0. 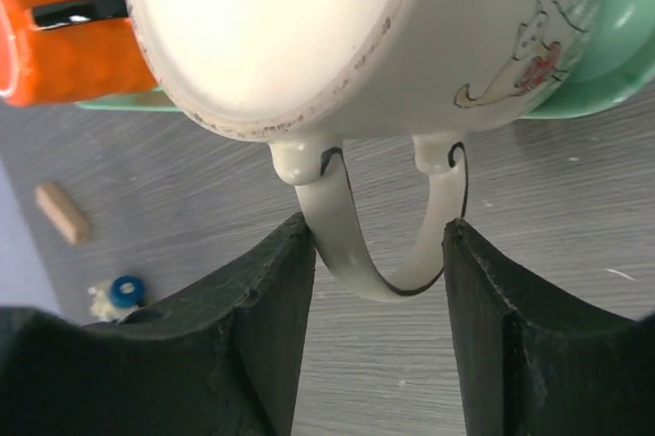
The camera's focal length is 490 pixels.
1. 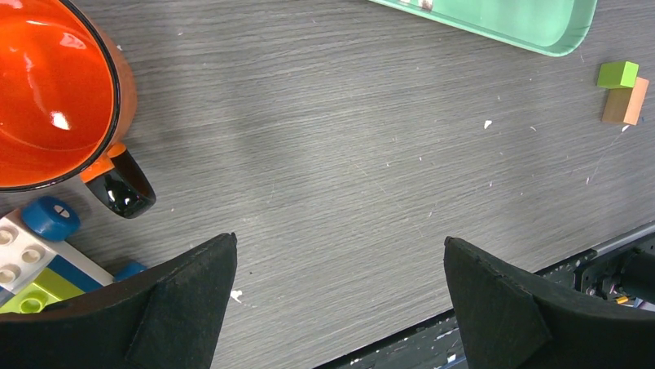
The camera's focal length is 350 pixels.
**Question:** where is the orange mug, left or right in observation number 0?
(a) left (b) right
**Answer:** (a)

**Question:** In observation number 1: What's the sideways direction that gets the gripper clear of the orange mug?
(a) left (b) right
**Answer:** (b)

